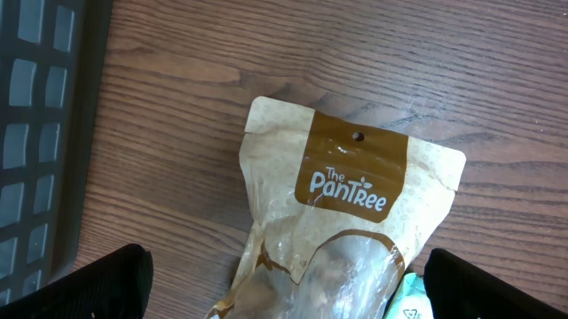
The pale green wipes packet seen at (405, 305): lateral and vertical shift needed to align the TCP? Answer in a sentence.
Slide 86 millimeters to the right and 110 millimeters down.
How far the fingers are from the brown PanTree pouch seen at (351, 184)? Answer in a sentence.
The gap is 99 millimeters.
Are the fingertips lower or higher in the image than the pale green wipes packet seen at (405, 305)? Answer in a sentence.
In the image, the fingertips appear higher than the pale green wipes packet seen at (405, 305).
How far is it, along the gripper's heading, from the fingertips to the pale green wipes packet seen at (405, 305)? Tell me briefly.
Close to 67 millimeters.
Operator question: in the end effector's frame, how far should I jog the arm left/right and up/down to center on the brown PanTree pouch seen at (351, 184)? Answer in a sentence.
To center the brown PanTree pouch seen at (351, 184) on the tool axis, the gripper moves 43 millimeters to the right and 22 millimeters down.
